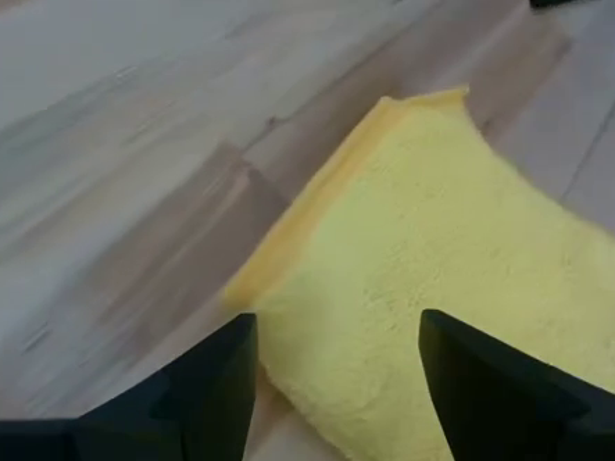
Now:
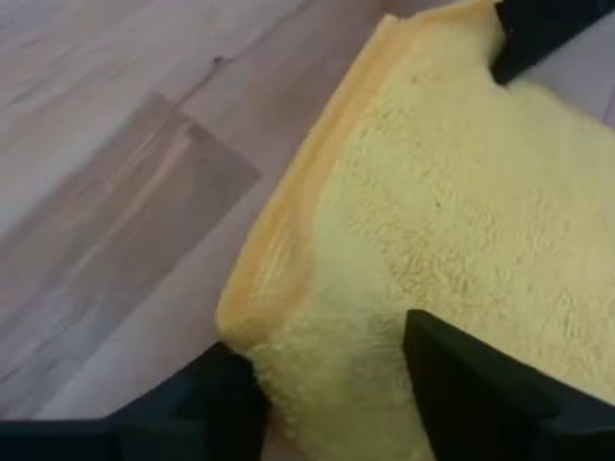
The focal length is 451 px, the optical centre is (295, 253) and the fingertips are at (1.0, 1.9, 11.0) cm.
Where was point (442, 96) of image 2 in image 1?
[421, 160]
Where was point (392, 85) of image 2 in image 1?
[384, 147]
